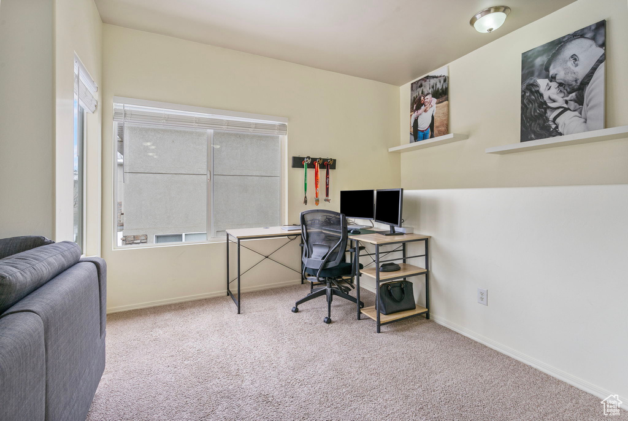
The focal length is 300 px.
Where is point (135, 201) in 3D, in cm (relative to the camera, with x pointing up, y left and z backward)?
(9, 187, -309)

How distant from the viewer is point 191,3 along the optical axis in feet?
8.47

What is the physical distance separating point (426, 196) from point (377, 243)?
787mm

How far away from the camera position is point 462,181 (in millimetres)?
3574

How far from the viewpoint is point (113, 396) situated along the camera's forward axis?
1.71 meters

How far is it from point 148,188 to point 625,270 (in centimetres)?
383

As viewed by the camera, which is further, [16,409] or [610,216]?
[610,216]

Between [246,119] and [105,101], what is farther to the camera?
[246,119]

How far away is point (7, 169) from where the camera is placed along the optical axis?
62.9 inches

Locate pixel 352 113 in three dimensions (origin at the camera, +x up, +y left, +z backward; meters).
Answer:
(1.36, -0.54, -4.16)

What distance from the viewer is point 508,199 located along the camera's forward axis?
2.19 metres

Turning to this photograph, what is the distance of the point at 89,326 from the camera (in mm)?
1390

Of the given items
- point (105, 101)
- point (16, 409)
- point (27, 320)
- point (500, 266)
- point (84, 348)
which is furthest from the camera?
point (105, 101)

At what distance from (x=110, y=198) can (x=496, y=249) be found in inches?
138

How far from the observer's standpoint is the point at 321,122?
13.0 feet

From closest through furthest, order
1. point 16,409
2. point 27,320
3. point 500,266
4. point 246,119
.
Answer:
1. point 16,409
2. point 27,320
3. point 500,266
4. point 246,119

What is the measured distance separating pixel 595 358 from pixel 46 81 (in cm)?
356

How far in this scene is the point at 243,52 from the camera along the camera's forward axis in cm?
348

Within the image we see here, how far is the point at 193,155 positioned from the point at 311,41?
1.81 metres

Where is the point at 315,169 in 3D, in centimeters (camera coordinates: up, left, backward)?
(54, -2, -387)

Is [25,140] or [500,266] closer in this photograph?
[25,140]

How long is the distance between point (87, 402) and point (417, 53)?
162 inches

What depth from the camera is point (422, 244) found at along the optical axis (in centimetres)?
287
